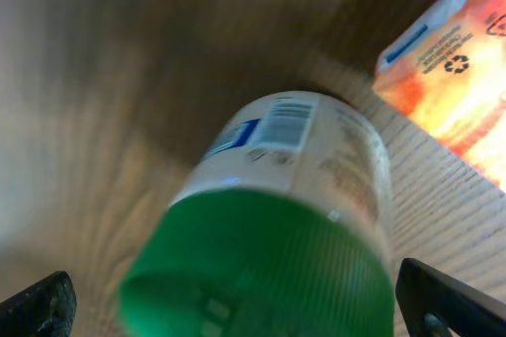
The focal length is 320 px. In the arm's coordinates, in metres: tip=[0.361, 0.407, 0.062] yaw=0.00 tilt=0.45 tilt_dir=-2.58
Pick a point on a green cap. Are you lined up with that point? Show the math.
Green cap: pixel (251, 277)
Spot straight below the gripper: (287, 165)
Gap right in the picture ≈ 0.010 m (as if seen from straight overhead; perspective puts the point's pixel left of the landing spot)
Gap up in the picture ≈ 0.032 m (as if seen from straight overhead; perspective puts the point's pixel below the landing spot)
Picture right, in the arm's axes = (cos(yaw), sin(yaw)) = (cos(0.00), sin(0.00)) = (1.000, 0.000)
Picture up, in the arm's axes = (-sin(yaw), cos(yaw)) = (0.000, 1.000)
Move = gap right * picture right + gap up * picture up = 0.010 * (1.000, 0.000) + 0.032 * (0.000, 1.000) = (0.010, 0.032) m
New position = tip + move = (0.361, 0.407) + (0.010, 0.032) = (0.371, 0.439) m
Length of the move = sqrt(0.010^2 + 0.032^2) = 0.034 m
Lined up (within 0.02 m)? 0.034 >= 0.02, so no
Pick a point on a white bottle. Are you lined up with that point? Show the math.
White bottle: pixel (310, 159)
Spot straight below the gripper: (287, 165)
Gap right in the picture ≈ 0.014 m
Gap up in the picture ≈ 0.036 m
Picture right, in the arm's axes = (cos(yaw), sin(yaw)) = (cos(0.00), sin(0.00)) = (1.000, 0.000)
Picture up, in the arm's axes = (-sin(yaw), cos(yaw)) = (0.000, 1.000)
Move = gap right * picture right + gap up * picture up = 0.014 * (1.000, 0.000) + 0.036 * (0.000, 1.000) = (0.014, 0.036) m
New position = tip + move = (0.361, 0.407) + (0.014, 0.036) = (0.375, 0.443) m
Length of the move = sqrt(0.014^2 + 0.036^2) = 0.039 m
Lined up (within 0.02 m)? 0.039 >= 0.02, so no
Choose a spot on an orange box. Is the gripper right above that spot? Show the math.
Orange box: pixel (468, 69)
Spot straight below the gripper: (287, 165)
Gap right in the picture ≈ 0.045 m
Gap up in the picture ≈ 0.059 m
Picture right, in the arm's axes = (cos(yaw), sin(yaw)) = (cos(0.00), sin(0.00)) = (1.000, 0.000)
Picture up, in the arm's axes = (-sin(yaw), cos(yaw)) = (0.000, 1.000)
Move = gap right * picture right + gap up * picture up = 0.045 * (1.000, 0.000) + 0.059 * (0.000, 1.000) = (0.045, 0.059) m
New position = tip + move = (0.361, 0.407) + (0.045, 0.059) = (0.406, 0.466) m
Length of the move = sqrt(0.045^2 + 0.059^2) = 0.074 m
Lined up (within 0.02 m)? 0.074 >= 0.02, so no
